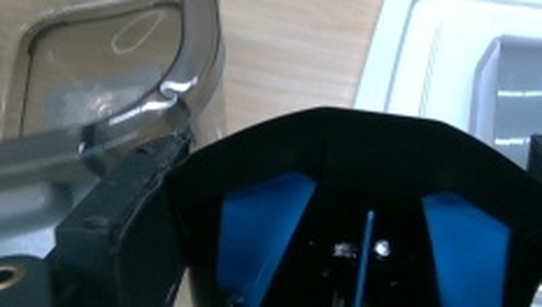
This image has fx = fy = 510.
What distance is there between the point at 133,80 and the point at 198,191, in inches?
9.5 inches
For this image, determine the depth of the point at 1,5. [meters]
0.333 meters
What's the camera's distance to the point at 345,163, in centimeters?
7.8 centimeters
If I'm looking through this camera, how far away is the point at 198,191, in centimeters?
8.3 centimeters
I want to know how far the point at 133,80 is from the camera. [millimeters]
309 millimeters
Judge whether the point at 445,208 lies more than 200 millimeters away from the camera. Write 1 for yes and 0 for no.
0
